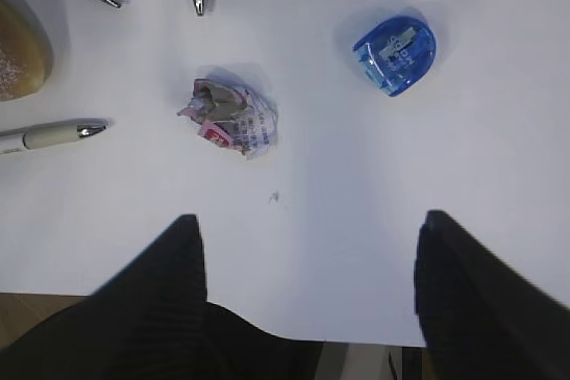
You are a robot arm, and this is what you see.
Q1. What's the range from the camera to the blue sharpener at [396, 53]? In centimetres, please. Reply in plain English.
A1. Measured from the camera, the blue sharpener at [396, 53] is 26.8 centimetres away.

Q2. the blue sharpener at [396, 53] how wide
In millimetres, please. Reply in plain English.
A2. In reality, the blue sharpener at [396, 53] is 40 millimetres wide.

